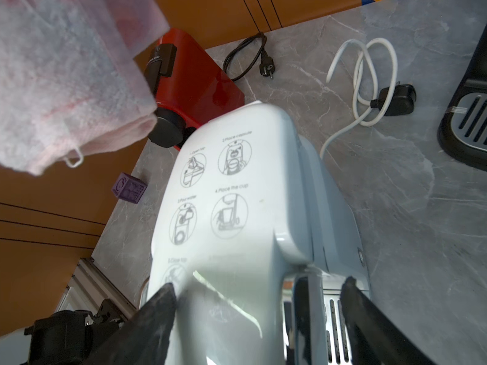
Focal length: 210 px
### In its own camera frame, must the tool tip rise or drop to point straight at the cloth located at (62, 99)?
up

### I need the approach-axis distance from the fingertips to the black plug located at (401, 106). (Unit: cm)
25.7 cm

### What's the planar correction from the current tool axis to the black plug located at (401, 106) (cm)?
20.9 cm to the right and 3.8 cm up

